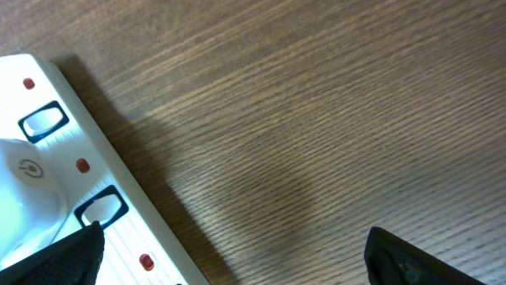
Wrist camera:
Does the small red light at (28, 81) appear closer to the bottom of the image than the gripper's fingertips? No.
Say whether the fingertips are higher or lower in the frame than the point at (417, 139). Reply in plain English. The fingertips are lower in the frame.
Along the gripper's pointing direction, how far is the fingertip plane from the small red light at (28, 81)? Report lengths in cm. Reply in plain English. Depth-wise, along the approach, the small red light at (28, 81) lies in front of the fingers by 6.5 cm.
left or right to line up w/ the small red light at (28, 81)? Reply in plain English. To bring the tool in line with the small red light at (28, 81), nudge it left.
